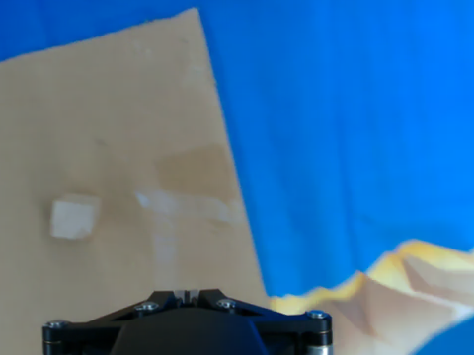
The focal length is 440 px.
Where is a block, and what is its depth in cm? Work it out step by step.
Position in the image: (75, 207)
Edges: (51, 216), (97, 216)
Apparent size = 97 - 51 = 46 px
Real size ≈ 3.9 cm
Depth = focal length × real size / apparent size = 440 × 3.9 / 46 = 37.3 cm
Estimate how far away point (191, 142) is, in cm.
37.7
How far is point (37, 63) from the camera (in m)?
0.363
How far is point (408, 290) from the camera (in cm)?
41.3
